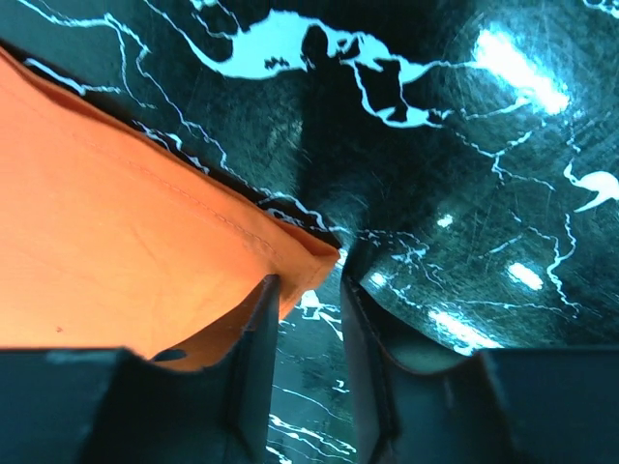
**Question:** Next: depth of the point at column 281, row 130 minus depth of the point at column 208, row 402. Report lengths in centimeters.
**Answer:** ~6.3 centimeters

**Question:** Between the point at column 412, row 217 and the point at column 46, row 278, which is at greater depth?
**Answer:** the point at column 46, row 278

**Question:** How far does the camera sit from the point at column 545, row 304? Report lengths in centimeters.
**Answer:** ~13.7 centimeters

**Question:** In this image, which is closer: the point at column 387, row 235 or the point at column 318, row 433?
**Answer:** the point at column 387, row 235

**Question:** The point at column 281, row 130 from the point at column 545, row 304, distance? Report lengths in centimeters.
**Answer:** ~11.2 centimeters

